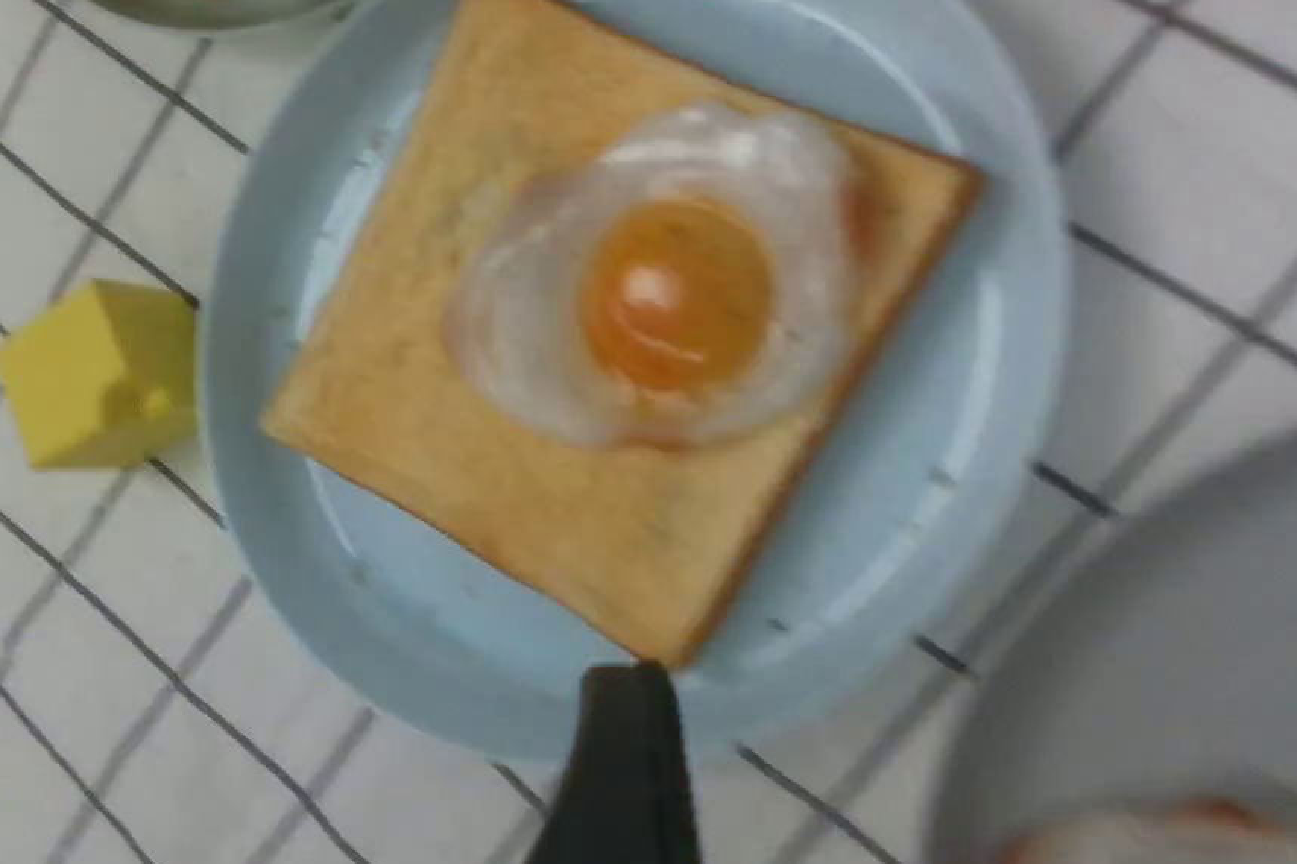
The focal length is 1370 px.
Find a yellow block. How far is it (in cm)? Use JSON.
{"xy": [99, 375], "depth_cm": 33.6}
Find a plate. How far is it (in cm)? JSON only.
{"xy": [983, 365], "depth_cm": 28.1}
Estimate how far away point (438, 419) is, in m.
0.306
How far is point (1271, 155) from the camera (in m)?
0.260
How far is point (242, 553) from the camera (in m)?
0.340
